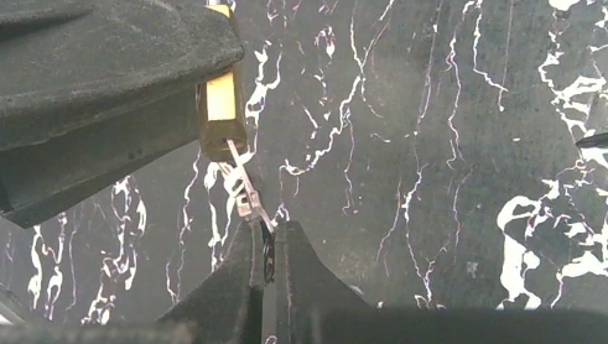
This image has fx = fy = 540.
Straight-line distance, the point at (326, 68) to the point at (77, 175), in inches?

about 8.4 inches

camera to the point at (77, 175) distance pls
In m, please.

about 0.153 meters

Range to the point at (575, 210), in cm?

about 25.6 centimeters

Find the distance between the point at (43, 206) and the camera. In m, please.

about 0.156 meters

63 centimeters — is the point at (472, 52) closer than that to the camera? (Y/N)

Y

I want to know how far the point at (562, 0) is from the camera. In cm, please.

about 26.1 centimeters

